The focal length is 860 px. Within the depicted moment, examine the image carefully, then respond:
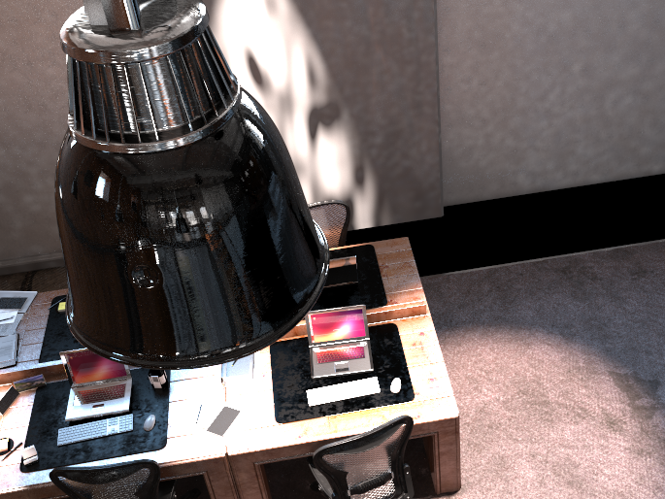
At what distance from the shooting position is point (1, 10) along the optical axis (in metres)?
6.36

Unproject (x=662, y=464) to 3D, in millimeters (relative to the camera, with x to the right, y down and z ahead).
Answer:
(2123, 1384, 5477)

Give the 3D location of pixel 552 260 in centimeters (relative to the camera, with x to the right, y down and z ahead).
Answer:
(184, 9, 712)

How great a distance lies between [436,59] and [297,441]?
3.18m

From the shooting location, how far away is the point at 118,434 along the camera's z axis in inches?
206

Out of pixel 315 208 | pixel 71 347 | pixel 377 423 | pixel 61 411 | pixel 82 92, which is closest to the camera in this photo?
pixel 82 92

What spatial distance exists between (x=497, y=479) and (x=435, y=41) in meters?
3.23

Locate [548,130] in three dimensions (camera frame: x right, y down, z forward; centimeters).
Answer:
(191, -105, 750)

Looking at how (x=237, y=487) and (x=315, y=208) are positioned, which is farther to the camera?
(x=315, y=208)

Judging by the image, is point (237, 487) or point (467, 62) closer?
point (237, 487)

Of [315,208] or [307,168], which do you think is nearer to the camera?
[315,208]

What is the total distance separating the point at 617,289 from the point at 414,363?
2.26 meters

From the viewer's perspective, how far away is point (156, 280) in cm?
126

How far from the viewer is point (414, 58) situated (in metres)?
6.57

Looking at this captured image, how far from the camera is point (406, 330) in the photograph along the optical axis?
5642mm

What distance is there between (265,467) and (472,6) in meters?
3.82

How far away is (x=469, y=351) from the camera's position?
253 inches

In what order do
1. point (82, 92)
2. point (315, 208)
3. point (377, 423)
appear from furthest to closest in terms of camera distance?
point (315, 208), point (377, 423), point (82, 92)

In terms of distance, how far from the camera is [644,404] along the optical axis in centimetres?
586

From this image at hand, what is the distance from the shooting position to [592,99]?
7.35 metres

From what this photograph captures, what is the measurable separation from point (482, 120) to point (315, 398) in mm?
3244

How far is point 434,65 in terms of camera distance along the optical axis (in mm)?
6625

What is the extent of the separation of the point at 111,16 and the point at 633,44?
6.71 m
